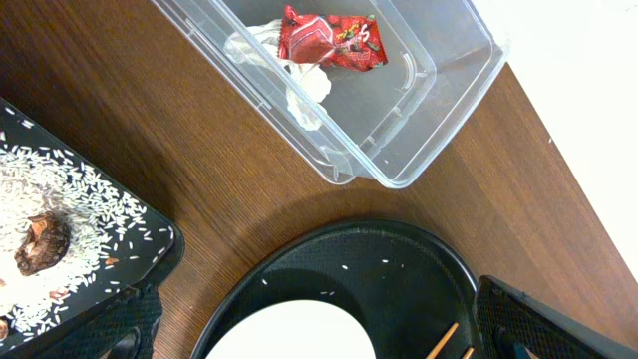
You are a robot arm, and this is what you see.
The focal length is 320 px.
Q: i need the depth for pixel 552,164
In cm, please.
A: roughly 47.1 cm
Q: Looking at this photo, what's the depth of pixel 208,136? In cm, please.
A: roughly 29.5 cm
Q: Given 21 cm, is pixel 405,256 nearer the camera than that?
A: no
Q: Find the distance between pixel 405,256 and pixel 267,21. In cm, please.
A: roughly 28.9 cm
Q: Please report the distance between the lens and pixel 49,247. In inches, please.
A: roughly 9.3 in
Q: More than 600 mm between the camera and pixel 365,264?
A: no
